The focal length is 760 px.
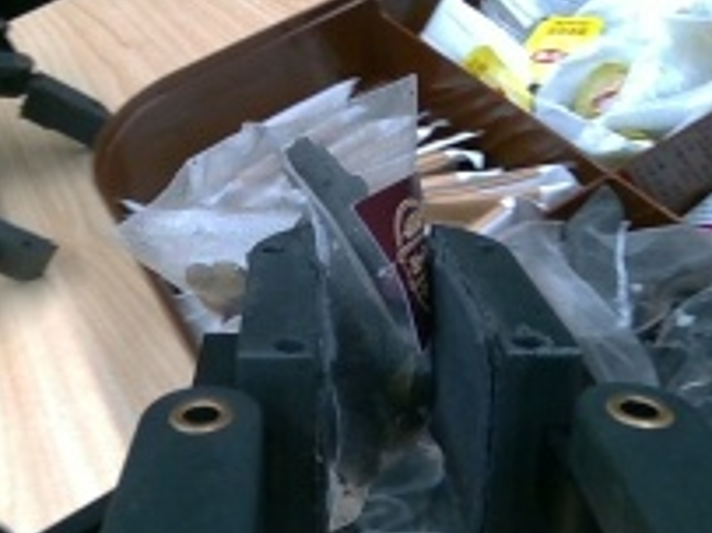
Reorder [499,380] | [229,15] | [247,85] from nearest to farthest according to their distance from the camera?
[499,380], [247,85], [229,15]

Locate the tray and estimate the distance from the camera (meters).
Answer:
(268, 78), 0.281 meters

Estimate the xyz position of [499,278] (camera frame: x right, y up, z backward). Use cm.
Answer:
(1.7, -0.1, -9.2)

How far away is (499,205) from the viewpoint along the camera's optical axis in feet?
0.713

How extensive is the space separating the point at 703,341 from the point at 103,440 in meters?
0.181

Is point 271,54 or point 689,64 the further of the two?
point 271,54

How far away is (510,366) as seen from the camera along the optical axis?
0.078 meters

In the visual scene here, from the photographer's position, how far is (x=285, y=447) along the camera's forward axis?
7.7cm

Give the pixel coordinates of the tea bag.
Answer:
[391,250]

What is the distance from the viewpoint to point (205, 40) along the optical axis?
396mm

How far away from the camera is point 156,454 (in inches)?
2.51

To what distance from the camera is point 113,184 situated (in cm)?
24.3

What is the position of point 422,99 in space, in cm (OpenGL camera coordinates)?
(2.4, 6.2, -28.4)

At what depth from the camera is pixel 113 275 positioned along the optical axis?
0.296 m

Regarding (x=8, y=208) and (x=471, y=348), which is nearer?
(x=471, y=348)

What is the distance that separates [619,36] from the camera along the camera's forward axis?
25.7cm

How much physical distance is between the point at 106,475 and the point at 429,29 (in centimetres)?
20.2
